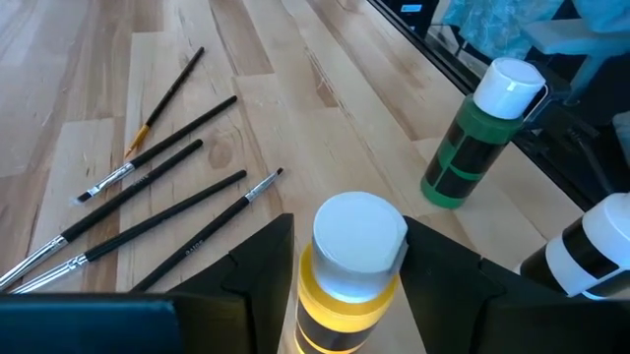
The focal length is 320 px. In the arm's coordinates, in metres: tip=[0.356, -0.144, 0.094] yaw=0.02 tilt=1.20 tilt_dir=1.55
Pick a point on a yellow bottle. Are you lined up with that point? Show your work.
Yellow bottle: pixel (351, 270)
Going straight down, the gripper lands at: (346, 235)
Offset right in the picture ≈ -0.002 m
Offset up in the picture ≈ -0.025 m
Picture right, in the arm's axes = (cos(yaw), sin(yaw)) = (cos(0.02), sin(0.02)) = (1.000, 0.020)
Picture up, in the arm's axes = (-sin(yaw), cos(yaw)) = (-0.020, 1.000)
Move = offset right × picture right + offset up × picture up = -0.002 × (1.000, 0.020) + (-0.025) × (-0.020, 1.000) = (-0.002, -0.025) m
Goal = tip + move = (0.356, -0.144) + (-0.002, -0.025) = (0.354, -0.169) m
Distance to move = √((-0.002)² + (-0.025)²) = 0.025 m
Lined up (within 0.02 m)? 0.025 ≥ 0.02, so no
